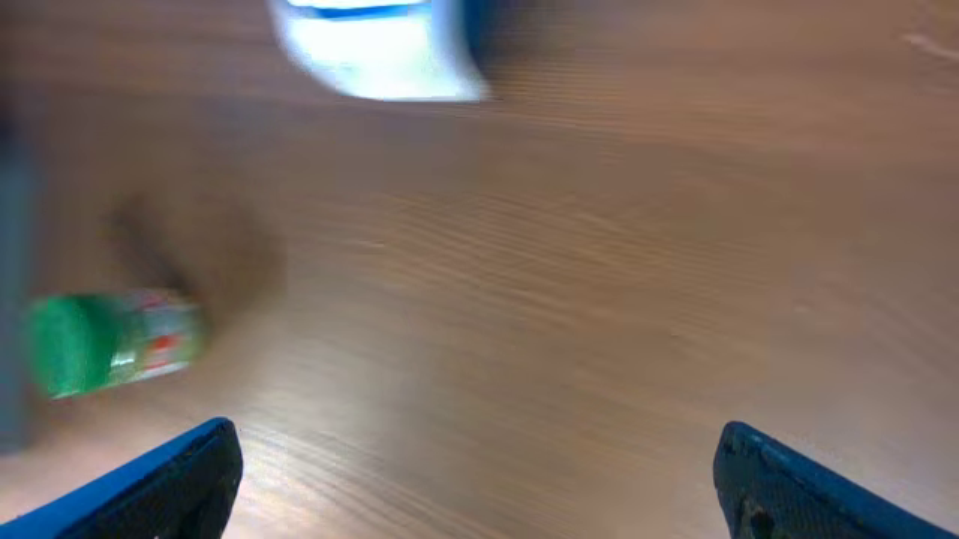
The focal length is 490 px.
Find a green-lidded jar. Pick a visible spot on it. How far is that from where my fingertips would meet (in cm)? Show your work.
Where the fingertips would meet: pixel (474, 446), depth ≈ 9.5 cm
Green-lidded jar: pixel (111, 339), depth ≈ 31.7 cm
Ahead = object depth - fingertip depth = 31.7 - 9.5 = 22.2 cm
Right of the fingertips ≈ -23.9 cm
Down from the fingertips ≈ 1.2 cm
Total distance = √(ahead² + right² + down²) = √(22.2² + (-23.9)² + 1.2²) = 32.6 cm
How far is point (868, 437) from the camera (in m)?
0.213
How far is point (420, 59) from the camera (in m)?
0.236
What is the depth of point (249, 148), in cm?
35.1
